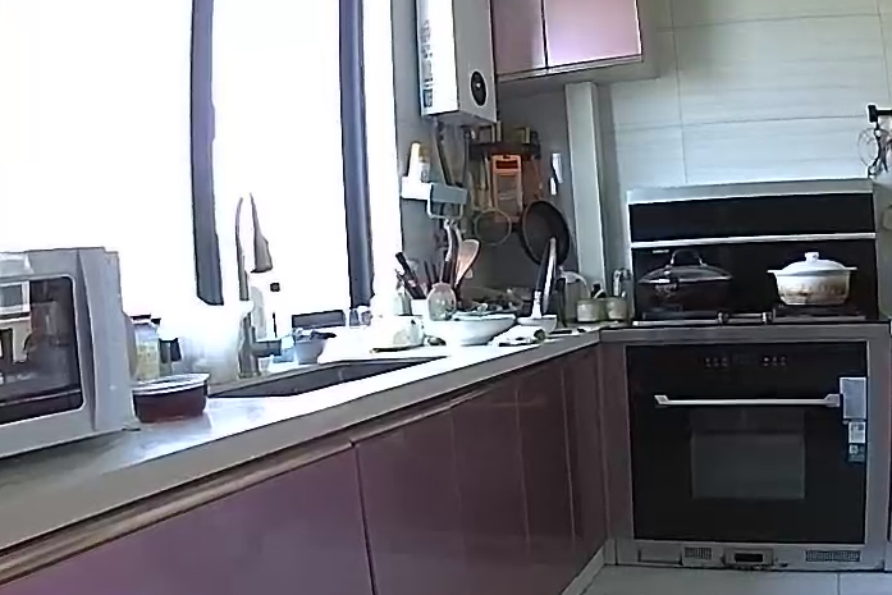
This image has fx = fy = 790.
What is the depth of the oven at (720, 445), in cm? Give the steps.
Physical span ≈ 88.3 cm
Edge pixels: (611, 445), (888, 445)
Apparent span = 888 - 611 = 277 px
Distance = focal length · physical span / apparent span = 790 · 88.3 / 277 = 251.8 cm
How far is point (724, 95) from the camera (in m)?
2.75
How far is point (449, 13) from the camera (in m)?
2.42
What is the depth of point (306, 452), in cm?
108.5
